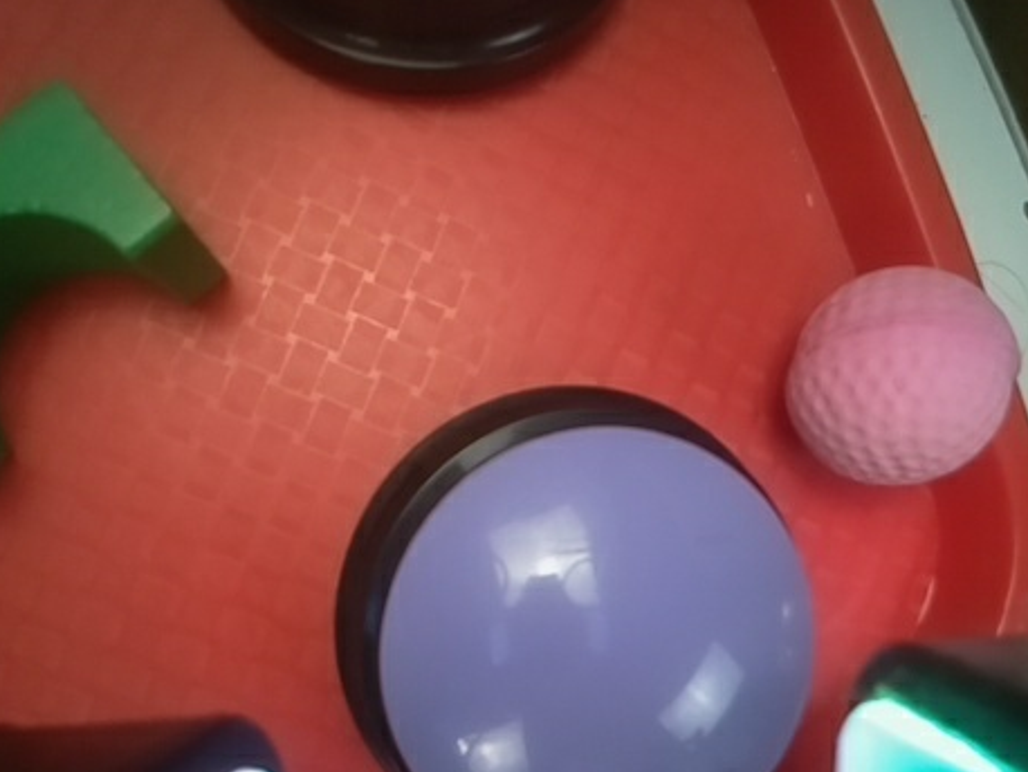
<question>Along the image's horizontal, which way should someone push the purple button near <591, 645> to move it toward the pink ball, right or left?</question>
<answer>right</answer>
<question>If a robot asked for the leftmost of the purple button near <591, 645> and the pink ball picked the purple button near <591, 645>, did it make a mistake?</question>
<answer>no</answer>
